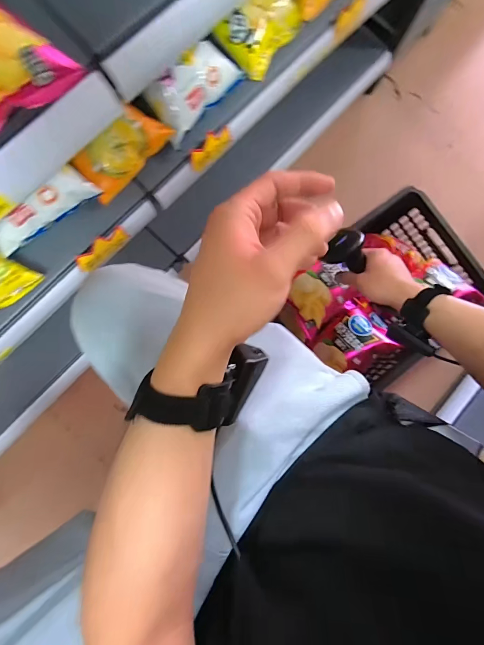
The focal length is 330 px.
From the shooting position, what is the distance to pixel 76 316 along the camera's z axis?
385 millimetres

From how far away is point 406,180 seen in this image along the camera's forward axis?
4.387 ft

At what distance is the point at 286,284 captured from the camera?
0.20 m

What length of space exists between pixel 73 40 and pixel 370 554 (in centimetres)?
51.1

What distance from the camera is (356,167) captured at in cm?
135.0

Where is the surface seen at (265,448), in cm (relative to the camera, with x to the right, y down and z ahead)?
(2.4, 12.6, 32.9)

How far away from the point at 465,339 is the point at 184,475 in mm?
348

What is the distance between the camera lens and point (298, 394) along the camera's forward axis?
0.34 metres

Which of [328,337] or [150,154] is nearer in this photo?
[150,154]

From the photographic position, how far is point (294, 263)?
198mm

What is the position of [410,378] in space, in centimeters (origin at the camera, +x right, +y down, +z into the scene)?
(50.9, 16.8, 99.1)

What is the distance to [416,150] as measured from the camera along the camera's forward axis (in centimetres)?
127.6

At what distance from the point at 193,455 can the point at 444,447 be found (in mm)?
283

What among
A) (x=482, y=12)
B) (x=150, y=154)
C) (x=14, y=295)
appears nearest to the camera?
(x=14, y=295)

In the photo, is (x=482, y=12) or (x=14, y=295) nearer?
(x=14, y=295)

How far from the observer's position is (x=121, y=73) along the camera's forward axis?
0.33 m

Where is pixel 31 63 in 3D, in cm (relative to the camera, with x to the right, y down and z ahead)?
(-16.9, -20.8, 26.3)

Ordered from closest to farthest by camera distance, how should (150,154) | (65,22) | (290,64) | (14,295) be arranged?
(65,22), (14,295), (150,154), (290,64)

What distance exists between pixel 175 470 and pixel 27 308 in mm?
438

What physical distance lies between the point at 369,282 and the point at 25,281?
1.678 feet

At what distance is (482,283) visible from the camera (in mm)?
805

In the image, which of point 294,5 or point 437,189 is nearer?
point 294,5

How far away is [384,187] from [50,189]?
4.329 ft
